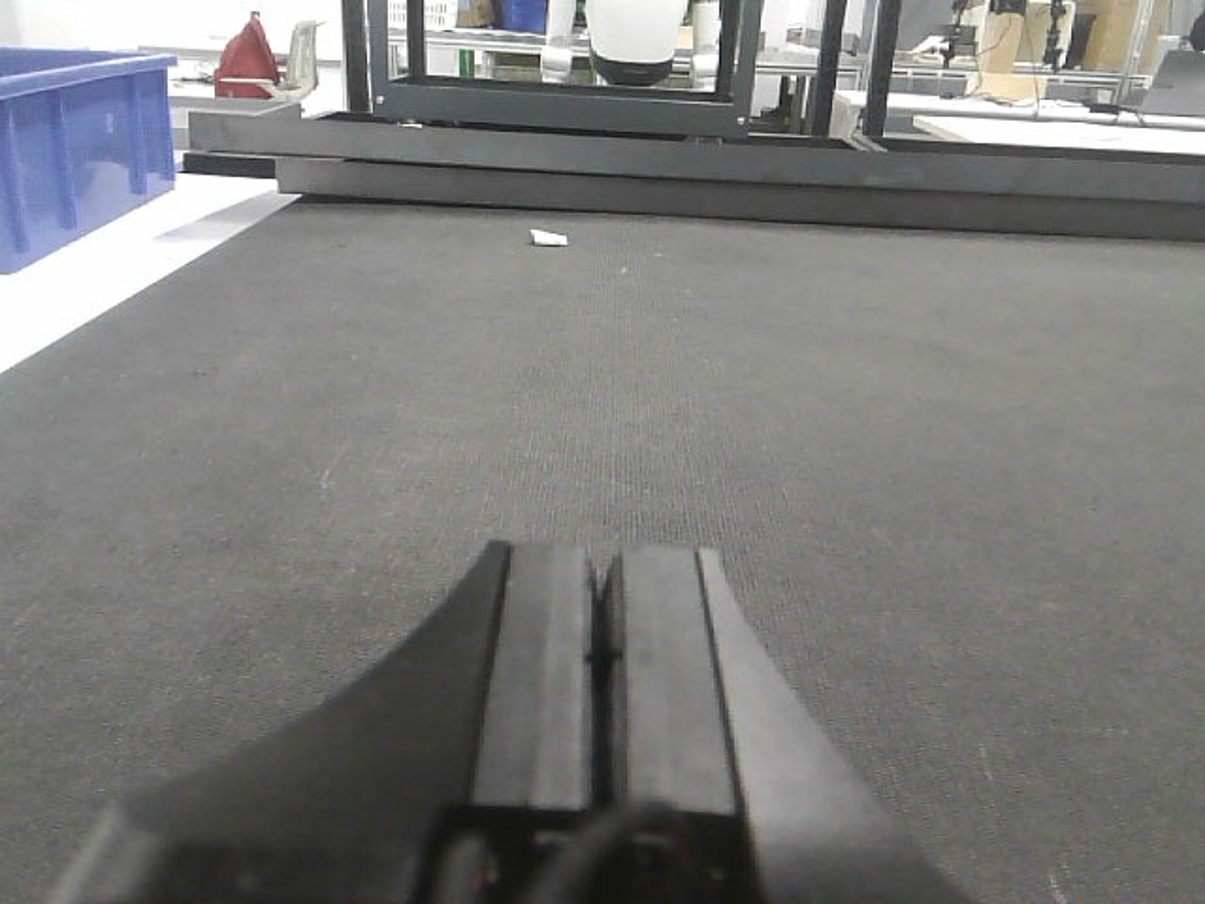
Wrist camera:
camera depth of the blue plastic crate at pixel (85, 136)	38.2 inches.
